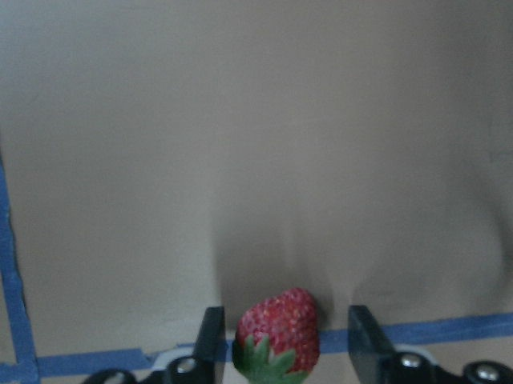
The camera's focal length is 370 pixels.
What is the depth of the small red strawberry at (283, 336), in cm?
13.7
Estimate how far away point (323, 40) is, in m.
0.15
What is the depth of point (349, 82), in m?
0.15
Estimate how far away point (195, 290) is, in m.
0.16
